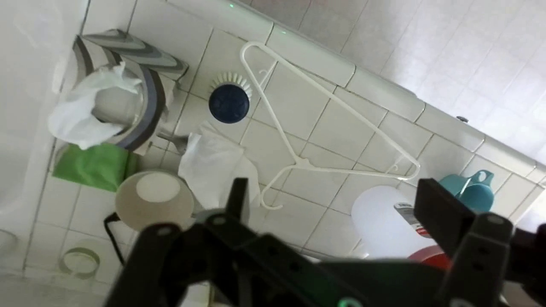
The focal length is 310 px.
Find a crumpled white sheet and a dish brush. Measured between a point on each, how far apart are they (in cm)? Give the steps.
Crumpled white sheet: at (210, 164), depth ≈ 53.0 cm
Dish brush: at (229, 103), depth ≈ 44.3 cm
Difference across the image ≈ 9.9 cm
Depth difference = 53.0 - 44.3 = 8.7 cm
Straight-line distance = sqrt(difference across the image^2 + depth difference^2) = sqrt(9.9^2 + 8.7^2) = 13.2 cm
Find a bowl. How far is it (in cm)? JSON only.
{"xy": [147, 205], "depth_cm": 55.6}
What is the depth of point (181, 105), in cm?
51.4
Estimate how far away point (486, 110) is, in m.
1.631
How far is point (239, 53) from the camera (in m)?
0.492
